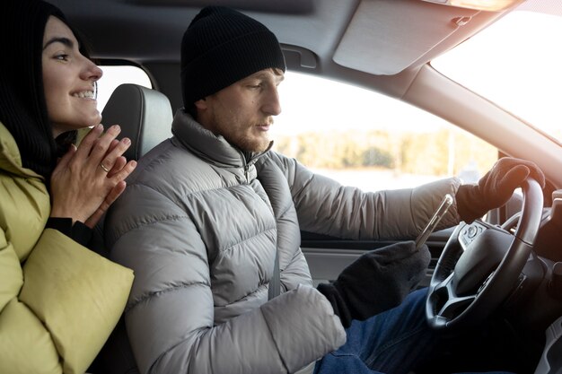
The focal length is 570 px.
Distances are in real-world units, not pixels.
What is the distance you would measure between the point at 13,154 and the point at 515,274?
3.66ft

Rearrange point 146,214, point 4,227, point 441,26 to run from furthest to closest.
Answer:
point 441,26 > point 146,214 > point 4,227

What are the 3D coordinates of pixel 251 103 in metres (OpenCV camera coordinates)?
(-0.08, -0.22, 1.53)

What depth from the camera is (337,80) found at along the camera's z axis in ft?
7.48

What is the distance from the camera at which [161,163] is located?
1.37 meters

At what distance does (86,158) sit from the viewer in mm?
1251

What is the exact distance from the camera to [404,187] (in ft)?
6.49

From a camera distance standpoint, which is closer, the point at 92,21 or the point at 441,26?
the point at 441,26

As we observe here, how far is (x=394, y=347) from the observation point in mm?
1653

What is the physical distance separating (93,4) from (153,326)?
1.34m

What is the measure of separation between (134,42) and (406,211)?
4.21 ft

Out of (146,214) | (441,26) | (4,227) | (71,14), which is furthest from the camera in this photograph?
(71,14)

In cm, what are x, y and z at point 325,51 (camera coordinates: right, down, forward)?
(17, -52, 218)

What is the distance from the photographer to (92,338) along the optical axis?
1.04 m

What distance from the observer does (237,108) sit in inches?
59.7

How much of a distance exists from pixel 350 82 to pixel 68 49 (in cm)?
121

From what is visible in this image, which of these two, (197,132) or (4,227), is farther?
(197,132)

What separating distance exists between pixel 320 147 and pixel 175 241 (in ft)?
5.07

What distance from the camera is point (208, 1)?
77.9 inches

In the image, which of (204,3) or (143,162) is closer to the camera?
(143,162)

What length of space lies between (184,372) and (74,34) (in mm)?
868

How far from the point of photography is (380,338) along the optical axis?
5.47ft

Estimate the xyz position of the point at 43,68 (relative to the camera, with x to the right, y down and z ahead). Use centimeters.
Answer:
(-52, -26, 125)
